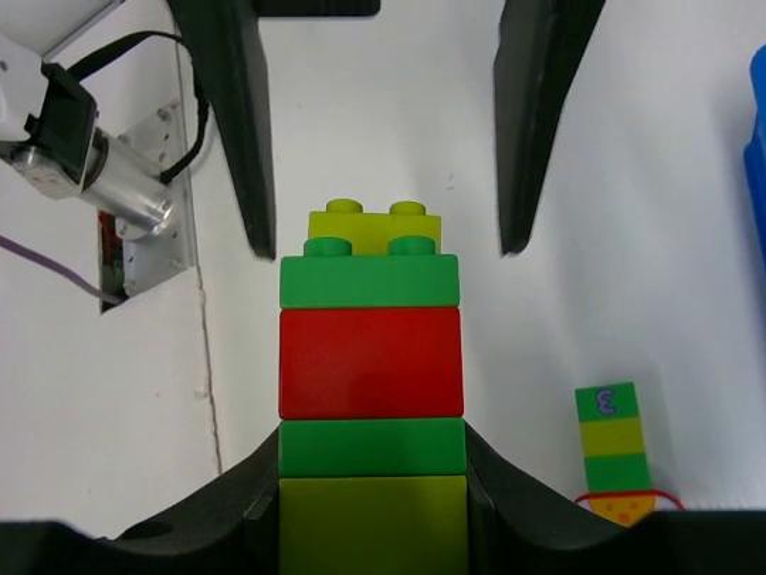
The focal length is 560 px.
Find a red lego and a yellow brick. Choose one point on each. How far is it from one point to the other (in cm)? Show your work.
Red lego: pixel (366, 362), depth ≈ 9.5 cm
Yellow brick: pixel (369, 233), depth ≈ 12.9 cm
Difference in the image plane ≈ 2.9 cm
Depth difference = 12.9 − 9.5 = 3.4 cm
Distance = √(difference in the image plane² + depth difference²) = √(2.9² + 3.4²) = 4.5 cm
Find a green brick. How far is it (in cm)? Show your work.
Location: (351, 447)
Edges: (279, 449), (464, 446)
Size in pixels = √((464 − 279)² + (449 − 446)²) = 185 px
Real size ≈ 3.1 cm
Depth = focal length × real size ÷ size in pixels = 560 × 3.1 ÷ 185 = 9.4 cm
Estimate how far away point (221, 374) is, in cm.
47.7
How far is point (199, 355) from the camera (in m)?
0.49
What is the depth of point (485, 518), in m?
0.08
